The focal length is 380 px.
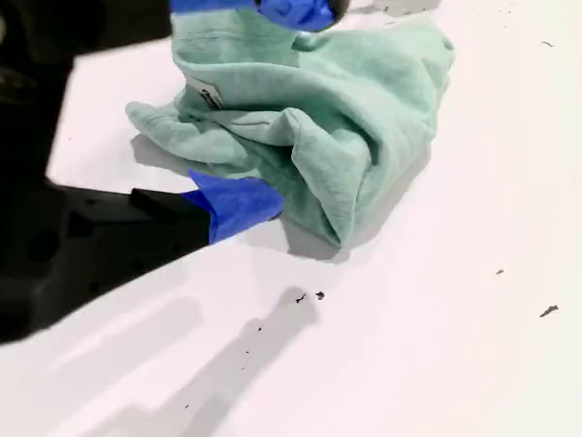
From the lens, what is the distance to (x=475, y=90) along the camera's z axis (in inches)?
6.83

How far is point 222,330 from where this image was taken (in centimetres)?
10.8

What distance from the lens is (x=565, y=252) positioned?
0.109 meters

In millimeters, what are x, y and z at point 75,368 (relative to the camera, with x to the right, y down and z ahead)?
(-62, 43, 107)

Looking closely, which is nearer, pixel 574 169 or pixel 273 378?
pixel 273 378

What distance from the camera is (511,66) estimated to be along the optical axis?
0.184 metres

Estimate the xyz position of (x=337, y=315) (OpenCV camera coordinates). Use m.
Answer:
(0.013, 0.027, 0.105)

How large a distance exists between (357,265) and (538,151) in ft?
0.283

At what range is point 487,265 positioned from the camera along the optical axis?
109 millimetres

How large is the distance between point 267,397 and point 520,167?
11.7cm

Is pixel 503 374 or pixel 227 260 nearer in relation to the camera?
pixel 503 374

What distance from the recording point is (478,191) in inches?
5.14

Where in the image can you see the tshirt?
(314, 116)

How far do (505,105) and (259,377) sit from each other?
15.1 centimetres

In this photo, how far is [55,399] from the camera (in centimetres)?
10.1

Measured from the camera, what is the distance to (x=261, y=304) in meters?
0.112

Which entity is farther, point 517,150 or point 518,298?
point 517,150

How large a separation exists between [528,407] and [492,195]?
0.070m
